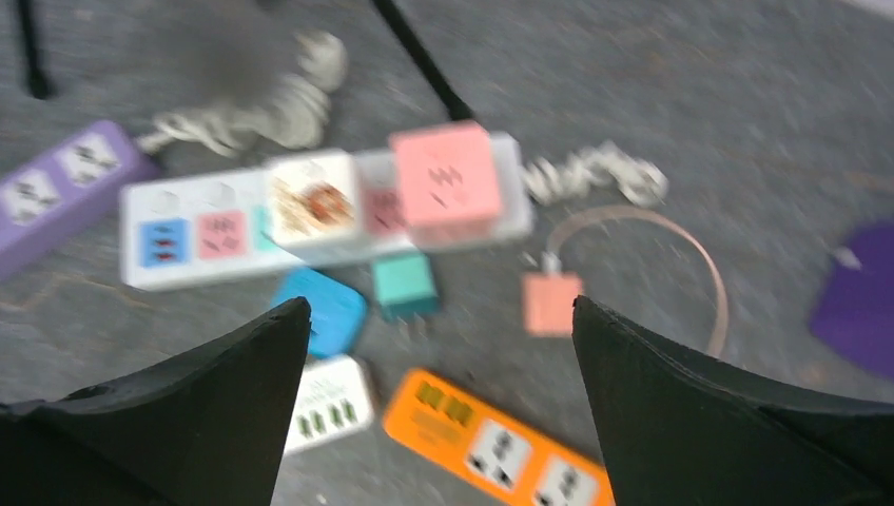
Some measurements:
Q1. Measure the sideways offset of the white cube at (314,187) from the jaws. Report lengths in metres. No need to be exact.
A1. 0.08 metres to the left

Q2. how far till the fingertips are even with the white cube at (314,187)
Report lengths in metres. No need to be exact.
A2. 0.13 metres

Q3. Is the separation between the pink cube at (448,183) and the tool tip below 0.3 metres? Answer yes or no.
A3. Yes

